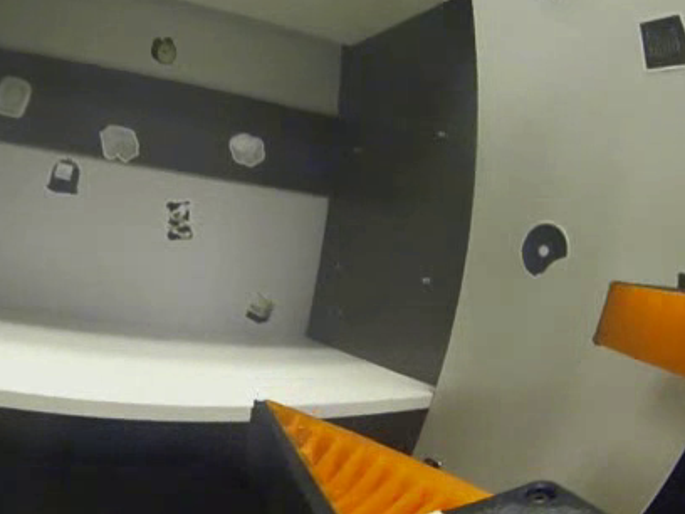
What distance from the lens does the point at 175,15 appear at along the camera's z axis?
21.38 inches

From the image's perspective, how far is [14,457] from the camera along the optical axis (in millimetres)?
471

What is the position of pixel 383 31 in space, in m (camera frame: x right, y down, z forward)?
(0.068, -0.299, 0.604)

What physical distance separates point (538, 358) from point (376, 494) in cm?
31.6

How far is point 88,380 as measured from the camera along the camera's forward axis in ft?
1.155

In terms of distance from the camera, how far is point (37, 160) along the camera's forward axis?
19.43 inches

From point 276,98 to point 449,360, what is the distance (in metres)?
0.400

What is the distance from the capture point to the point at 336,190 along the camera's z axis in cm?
68.1

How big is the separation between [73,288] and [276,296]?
0.254 m

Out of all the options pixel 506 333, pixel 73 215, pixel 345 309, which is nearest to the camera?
pixel 506 333

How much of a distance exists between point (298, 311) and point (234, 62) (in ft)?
1.197

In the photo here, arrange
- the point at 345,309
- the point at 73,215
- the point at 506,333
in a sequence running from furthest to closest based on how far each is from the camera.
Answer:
1. the point at 345,309
2. the point at 73,215
3. the point at 506,333

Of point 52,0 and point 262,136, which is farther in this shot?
point 262,136

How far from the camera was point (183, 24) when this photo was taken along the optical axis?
0.550 m

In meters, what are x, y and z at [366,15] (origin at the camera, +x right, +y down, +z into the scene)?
(0.047, -0.304, 0.568)

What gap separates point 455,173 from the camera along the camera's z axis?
50.2cm

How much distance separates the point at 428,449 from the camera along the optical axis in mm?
469

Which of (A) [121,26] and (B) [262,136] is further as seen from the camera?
(B) [262,136]

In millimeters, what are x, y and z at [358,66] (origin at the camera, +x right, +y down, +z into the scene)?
(32, -266, 646)

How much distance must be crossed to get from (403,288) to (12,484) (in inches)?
17.84

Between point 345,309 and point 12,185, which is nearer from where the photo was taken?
point 12,185

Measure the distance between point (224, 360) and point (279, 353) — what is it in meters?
0.095

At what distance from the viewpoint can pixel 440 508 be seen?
10.5 centimetres
